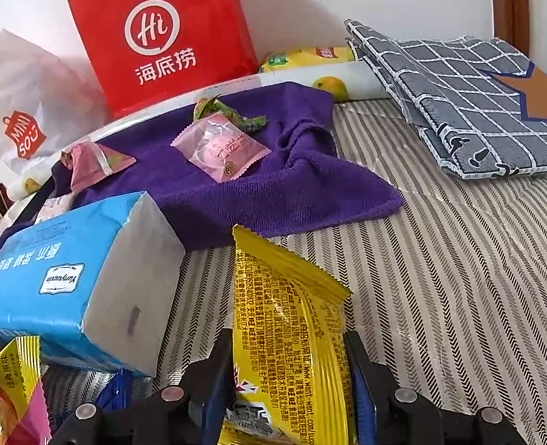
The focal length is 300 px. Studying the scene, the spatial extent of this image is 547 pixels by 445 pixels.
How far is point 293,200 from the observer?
0.165 metres

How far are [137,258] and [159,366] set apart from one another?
5.5 centimetres

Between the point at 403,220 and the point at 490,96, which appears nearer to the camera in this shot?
the point at 403,220

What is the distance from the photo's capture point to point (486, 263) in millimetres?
130

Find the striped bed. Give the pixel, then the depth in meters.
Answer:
(501, 302), 0.111 meters

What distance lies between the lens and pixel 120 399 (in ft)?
0.321

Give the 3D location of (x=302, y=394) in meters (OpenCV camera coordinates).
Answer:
(0.008, 0.050, 0.077)

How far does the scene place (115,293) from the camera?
10.9cm

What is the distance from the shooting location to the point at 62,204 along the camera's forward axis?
10.49 inches

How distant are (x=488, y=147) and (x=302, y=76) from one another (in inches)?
8.74

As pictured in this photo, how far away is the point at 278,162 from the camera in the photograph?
21.7 cm

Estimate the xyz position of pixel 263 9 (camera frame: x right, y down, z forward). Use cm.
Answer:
(-2.2, -35.6, 40.0)

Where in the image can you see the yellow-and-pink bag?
[0, 412]

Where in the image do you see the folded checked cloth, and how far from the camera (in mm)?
[476, 99], 227 mm

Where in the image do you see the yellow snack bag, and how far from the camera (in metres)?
(293, 359), 0.083 metres

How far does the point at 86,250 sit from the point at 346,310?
0.405 feet

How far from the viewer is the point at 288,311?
0.303 feet

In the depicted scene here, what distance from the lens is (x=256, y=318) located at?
0.298ft

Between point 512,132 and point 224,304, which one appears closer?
point 224,304

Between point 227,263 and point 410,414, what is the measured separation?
132mm

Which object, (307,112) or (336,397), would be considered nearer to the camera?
(336,397)
